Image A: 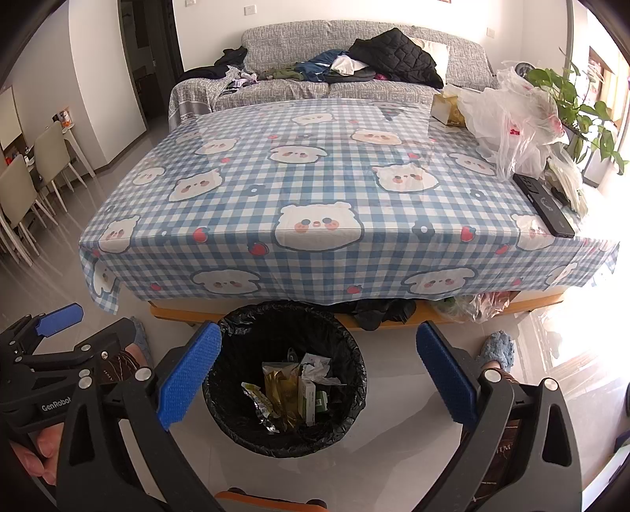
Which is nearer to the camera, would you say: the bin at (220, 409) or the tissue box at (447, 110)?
the bin

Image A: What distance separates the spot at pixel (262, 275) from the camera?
13.4 inches

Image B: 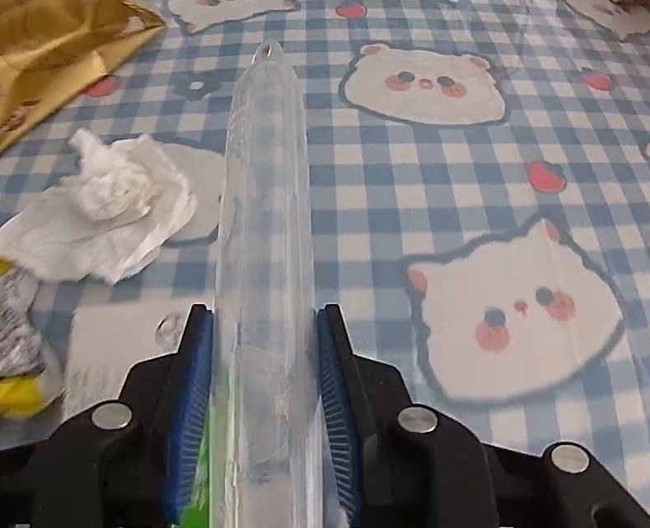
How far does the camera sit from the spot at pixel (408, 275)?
8.8 inches

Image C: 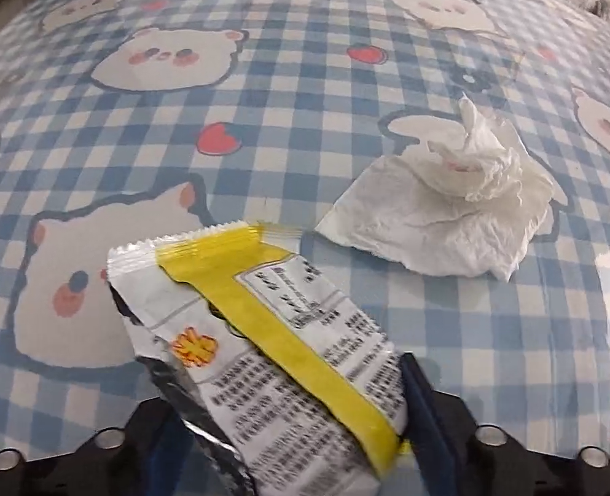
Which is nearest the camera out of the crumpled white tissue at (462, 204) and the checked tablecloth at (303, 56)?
the crumpled white tissue

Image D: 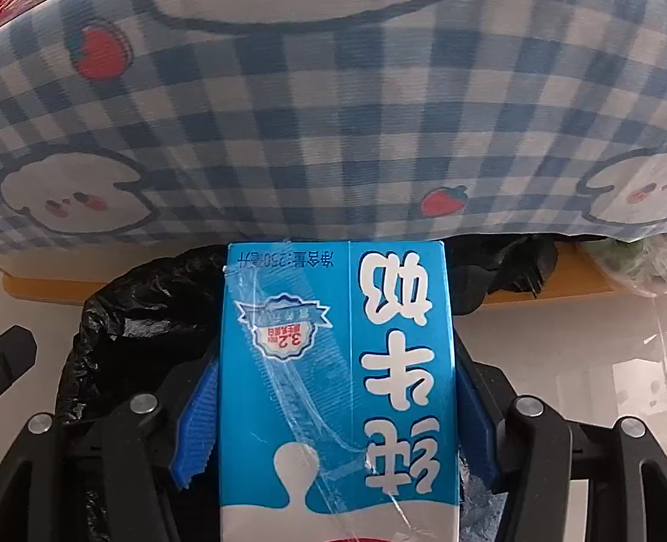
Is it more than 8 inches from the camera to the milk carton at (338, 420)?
no

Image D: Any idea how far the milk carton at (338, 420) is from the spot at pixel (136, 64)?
4.9 inches

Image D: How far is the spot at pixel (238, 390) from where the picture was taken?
3.7 inches

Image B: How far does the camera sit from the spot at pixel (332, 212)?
9.6 inches

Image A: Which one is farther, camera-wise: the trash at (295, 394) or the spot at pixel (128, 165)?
the spot at pixel (128, 165)

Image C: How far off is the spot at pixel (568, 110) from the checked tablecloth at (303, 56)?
7.6 inches

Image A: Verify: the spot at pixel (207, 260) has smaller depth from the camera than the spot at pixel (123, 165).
yes

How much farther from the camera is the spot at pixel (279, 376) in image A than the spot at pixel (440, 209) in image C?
11.7 inches

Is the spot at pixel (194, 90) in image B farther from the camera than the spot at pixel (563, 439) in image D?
yes

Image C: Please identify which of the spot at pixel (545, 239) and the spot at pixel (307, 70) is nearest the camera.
the spot at pixel (545, 239)

